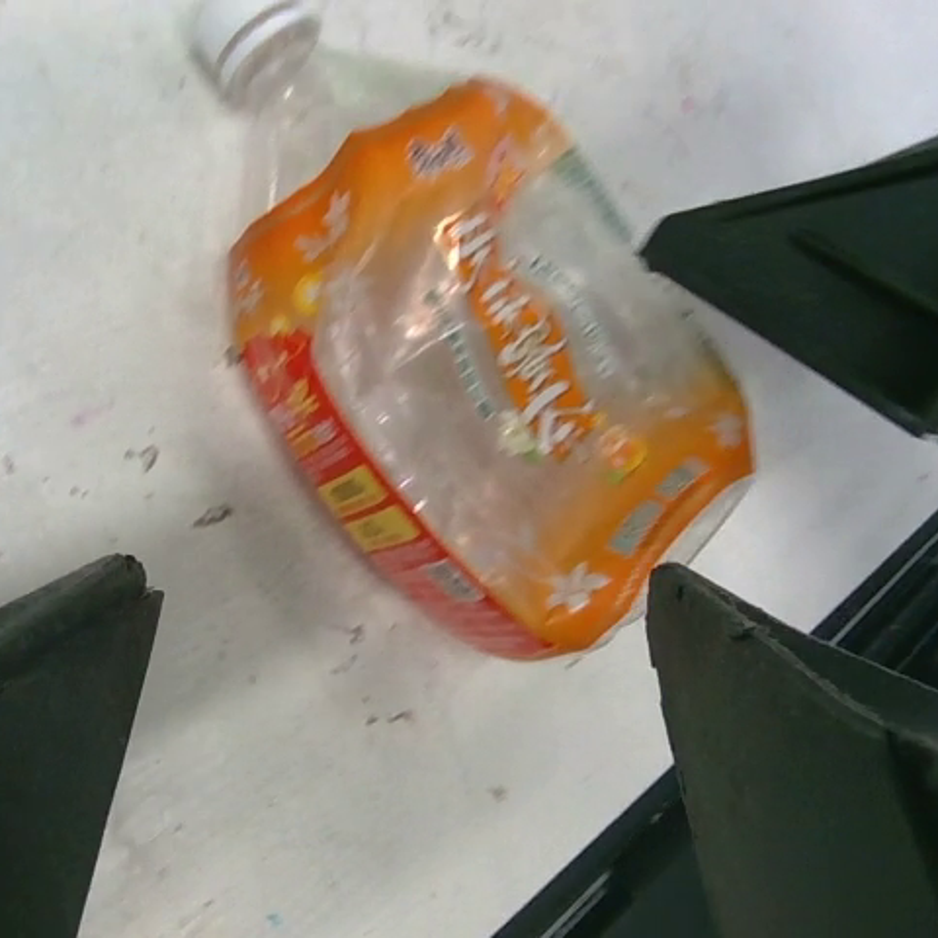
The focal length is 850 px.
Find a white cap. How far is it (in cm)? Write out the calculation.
Pixel: (258, 59)
Opposite edges: (194, 51), (311, 51)
Apparent span = 311 - 194 = 117 px
Real span: about 3.3 cm
Distance = focal length * real span / apparent span = 850 * 3.3 / 117 = 24.0 cm
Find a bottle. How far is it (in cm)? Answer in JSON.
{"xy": [499, 399], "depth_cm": 21.6}
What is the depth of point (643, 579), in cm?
22.1
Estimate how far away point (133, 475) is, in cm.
21.9
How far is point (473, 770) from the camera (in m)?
0.264
